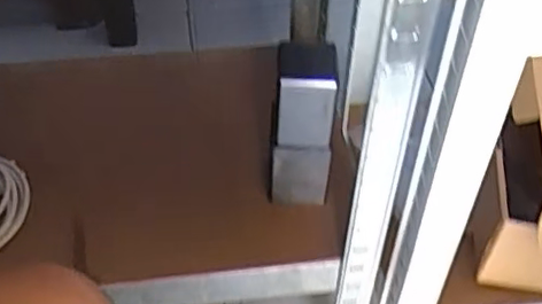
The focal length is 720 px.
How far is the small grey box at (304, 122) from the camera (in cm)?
63.1
